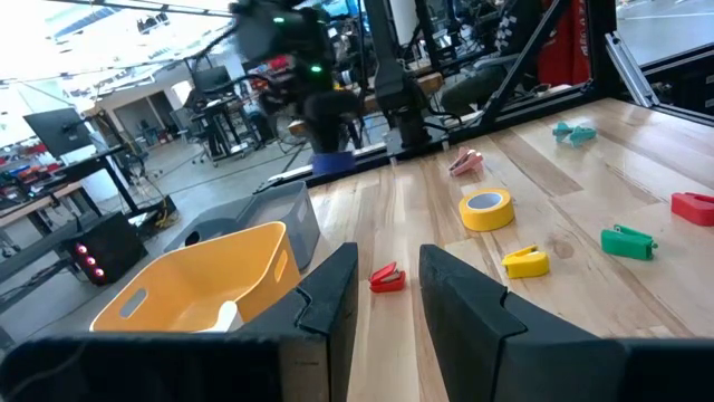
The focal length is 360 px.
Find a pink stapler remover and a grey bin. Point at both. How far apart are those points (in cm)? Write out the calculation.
Pink stapler remover: at (470, 160), depth ≈ 58.9 cm
Grey bin: at (291, 211), depth ≈ 49.3 cm
Gap in the image plane ≈ 28.5 cm
Depth gap = 58.9 - 49.3 = 9.6 cm
Straight-line distance = √(gap in the image plane² + depth gap²) = √(28.5² + 9.6²) = 30.1 cm
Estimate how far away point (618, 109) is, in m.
0.610
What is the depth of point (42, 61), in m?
4.001
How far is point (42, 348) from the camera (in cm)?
3.5
